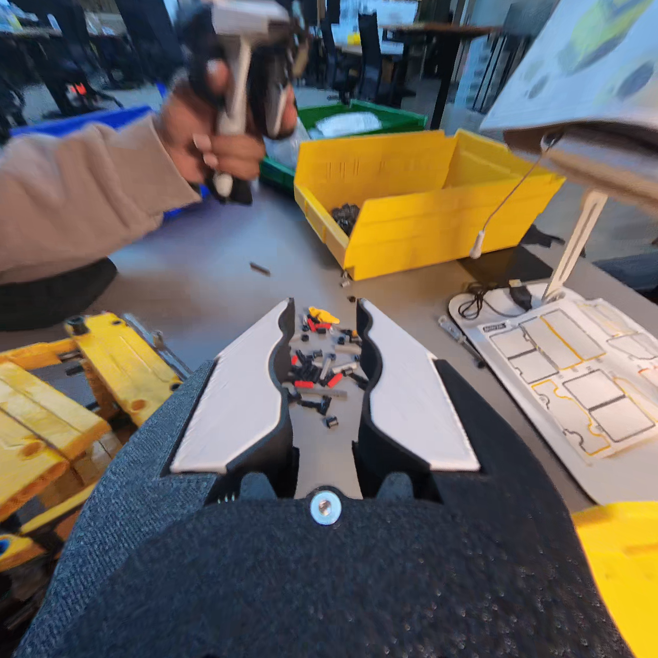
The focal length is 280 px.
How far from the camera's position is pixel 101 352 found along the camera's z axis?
0.453 feet

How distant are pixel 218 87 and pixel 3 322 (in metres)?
0.300

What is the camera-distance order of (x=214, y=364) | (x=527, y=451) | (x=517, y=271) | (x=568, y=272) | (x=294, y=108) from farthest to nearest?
(x=517, y=271)
(x=568, y=272)
(x=294, y=108)
(x=214, y=364)
(x=527, y=451)

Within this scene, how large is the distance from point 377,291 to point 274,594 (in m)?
0.308

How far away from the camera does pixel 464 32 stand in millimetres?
2322

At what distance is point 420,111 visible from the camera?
13.669 feet

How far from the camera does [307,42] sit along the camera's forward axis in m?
0.168

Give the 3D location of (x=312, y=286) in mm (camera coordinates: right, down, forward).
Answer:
(-20, -51, 335)

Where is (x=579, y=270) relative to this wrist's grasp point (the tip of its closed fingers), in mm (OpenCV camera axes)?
(336, -65, 218)

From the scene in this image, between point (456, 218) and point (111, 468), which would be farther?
point (456, 218)

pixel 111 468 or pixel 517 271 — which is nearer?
pixel 111 468

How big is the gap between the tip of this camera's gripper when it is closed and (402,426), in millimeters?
92

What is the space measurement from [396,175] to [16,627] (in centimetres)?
56.5

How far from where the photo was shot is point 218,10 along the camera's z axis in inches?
6.81

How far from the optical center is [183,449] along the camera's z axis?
66mm

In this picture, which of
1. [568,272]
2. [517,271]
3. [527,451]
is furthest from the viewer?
[517,271]

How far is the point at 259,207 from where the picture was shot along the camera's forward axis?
0.479 metres

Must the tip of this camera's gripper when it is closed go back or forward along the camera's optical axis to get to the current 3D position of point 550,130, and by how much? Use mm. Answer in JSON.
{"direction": "forward", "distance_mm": 35}

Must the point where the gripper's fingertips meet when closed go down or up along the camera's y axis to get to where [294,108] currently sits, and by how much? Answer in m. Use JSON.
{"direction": "up", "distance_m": 0.158}

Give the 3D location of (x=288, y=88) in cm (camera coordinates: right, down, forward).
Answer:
(-3.1, -18.4, 21.2)

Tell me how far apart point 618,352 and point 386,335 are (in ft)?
0.917

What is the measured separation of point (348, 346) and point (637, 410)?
0.772ft

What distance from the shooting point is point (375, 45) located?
8.549 ft

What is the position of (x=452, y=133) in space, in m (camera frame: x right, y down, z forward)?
(1.677, -2.659, 3.747)

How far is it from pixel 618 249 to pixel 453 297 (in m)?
2.221

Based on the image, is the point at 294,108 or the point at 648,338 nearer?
the point at 294,108

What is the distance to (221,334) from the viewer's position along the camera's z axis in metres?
0.280
